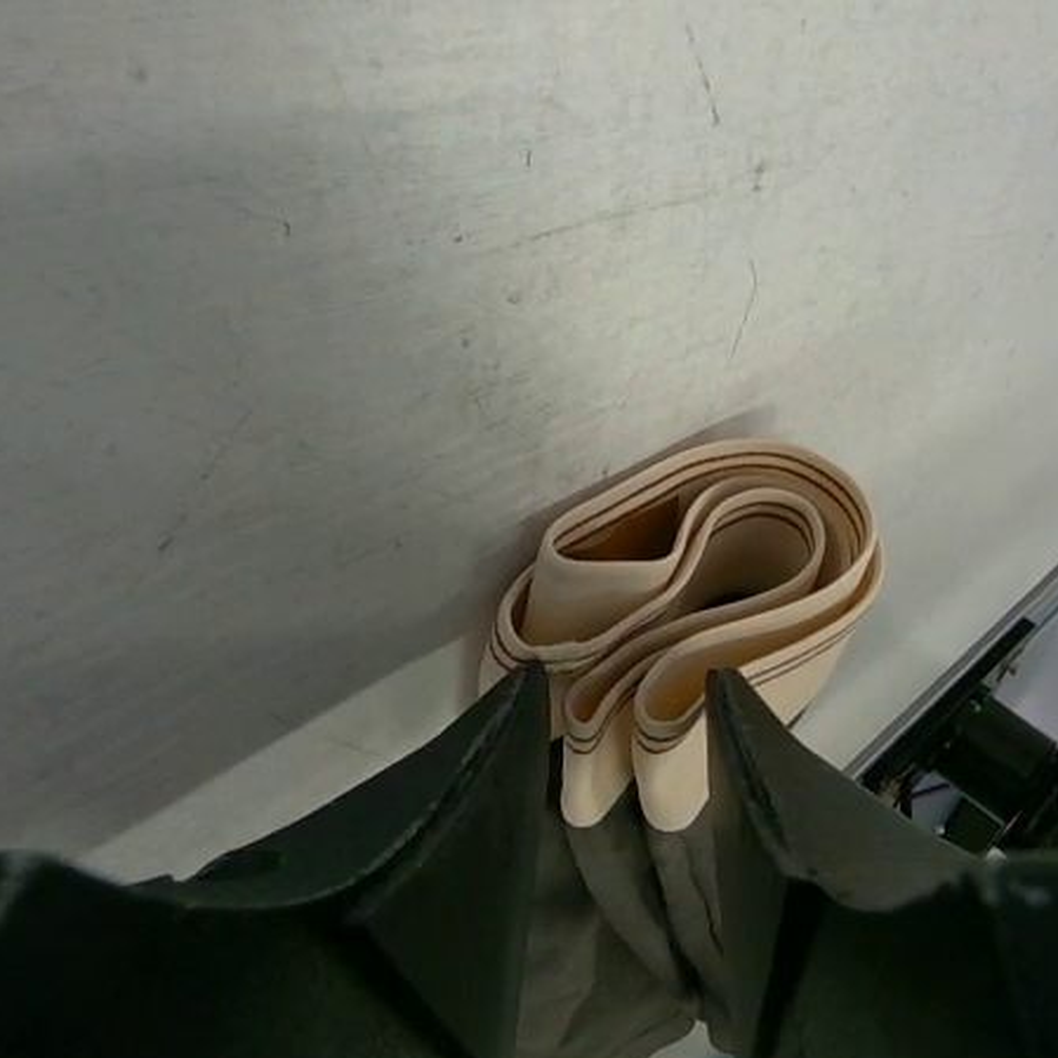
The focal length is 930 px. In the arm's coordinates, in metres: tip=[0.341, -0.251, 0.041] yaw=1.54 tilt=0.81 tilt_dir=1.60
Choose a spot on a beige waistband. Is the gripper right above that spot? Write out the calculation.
Beige waistband: at (731, 554)
Going straight down, the gripper lands at: (628, 680)
Error right in the picture ≈ 0.039 m
Error up in the picture ≈ -0.009 m (measured parallel to the ground, though from here the point appears above the landing spot)
Picture right, in the arm's axes = (cos(yaw), sin(yaw)) = (cos(1.54), sin(1.54)) = (0.031, 1.000)
Picture up, in the arm's axes = (-sin(yaw), cos(yaw)) = (-1.000, 0.031)
Move = error right × picture right + error up × picture up = 0.039 × (0.031, 1.000) + (-0.009) × (-1.000, 0.031) = (0.010, 0.039) m
Target = tip + move = (0.341, -0.251) + (0.010, 0.039) = (0.351, -0.212) m
Distance to move = √(0.010² + 0.039²) = 0.040 m
Lined up (within 0.02 m)? 0.040 ≥ 0.02, so no
